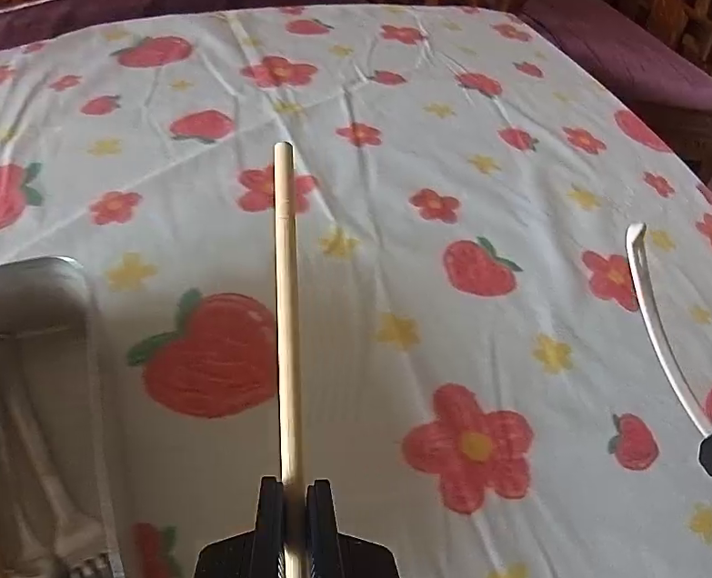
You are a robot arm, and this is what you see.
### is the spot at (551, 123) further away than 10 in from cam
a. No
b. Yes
b. Yes

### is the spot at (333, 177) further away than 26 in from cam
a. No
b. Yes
a. No

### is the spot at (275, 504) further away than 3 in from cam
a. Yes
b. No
a. Yes

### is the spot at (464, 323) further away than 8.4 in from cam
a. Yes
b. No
a. Yes

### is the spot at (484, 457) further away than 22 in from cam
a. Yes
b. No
b. No

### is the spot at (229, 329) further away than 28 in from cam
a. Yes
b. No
b. No

